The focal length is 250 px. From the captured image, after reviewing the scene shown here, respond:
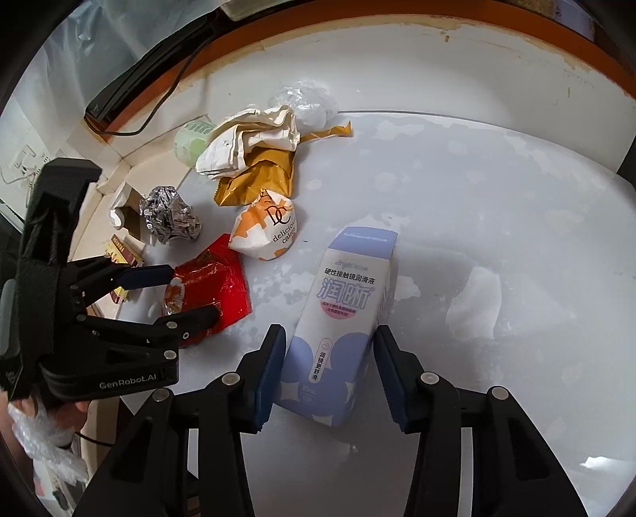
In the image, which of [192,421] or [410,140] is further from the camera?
[410,140]

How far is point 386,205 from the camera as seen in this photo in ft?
0.603

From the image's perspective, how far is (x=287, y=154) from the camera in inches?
8.64

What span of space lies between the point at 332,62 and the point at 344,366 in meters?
0.325

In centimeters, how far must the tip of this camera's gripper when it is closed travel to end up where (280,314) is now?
5.2

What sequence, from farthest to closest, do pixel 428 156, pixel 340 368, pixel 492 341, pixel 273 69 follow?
pixel 273 69
pixel 428 156
pixel 492 341
pixel 340 368

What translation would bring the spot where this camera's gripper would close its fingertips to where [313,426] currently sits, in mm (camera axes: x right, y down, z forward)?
(-10, 60, 3)

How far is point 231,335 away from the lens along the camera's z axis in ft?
0.558

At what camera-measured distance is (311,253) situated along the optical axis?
0.596 feet

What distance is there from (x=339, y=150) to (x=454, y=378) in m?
0.219

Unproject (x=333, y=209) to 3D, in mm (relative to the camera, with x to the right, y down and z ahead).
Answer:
(4, -51, 194)

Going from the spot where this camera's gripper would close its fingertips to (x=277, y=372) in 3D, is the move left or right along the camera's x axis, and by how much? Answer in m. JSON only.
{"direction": "left", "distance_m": 0.023}

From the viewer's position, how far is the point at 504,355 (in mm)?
120

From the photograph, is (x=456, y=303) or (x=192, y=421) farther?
(x=456, y=303)

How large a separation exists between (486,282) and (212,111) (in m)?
0.462

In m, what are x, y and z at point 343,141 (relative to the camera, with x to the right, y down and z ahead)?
(0.015, -0.135, 0.228)

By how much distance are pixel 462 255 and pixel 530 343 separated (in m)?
0.080

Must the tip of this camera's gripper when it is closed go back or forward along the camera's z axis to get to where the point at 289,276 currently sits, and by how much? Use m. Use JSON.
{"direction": "forward", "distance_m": 0.049}

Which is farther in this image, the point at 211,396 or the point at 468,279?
the point at 468,279

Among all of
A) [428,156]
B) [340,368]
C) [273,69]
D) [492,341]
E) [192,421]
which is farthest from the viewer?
[273,69]

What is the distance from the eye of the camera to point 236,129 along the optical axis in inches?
7.39

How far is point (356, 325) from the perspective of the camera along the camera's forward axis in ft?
0.352

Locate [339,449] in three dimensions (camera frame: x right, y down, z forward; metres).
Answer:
(0.006, 0.108, 0.122)

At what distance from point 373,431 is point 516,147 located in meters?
0.295

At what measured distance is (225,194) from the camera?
0.706ft

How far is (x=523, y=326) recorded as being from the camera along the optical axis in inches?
4.81

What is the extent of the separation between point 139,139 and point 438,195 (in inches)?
26.33
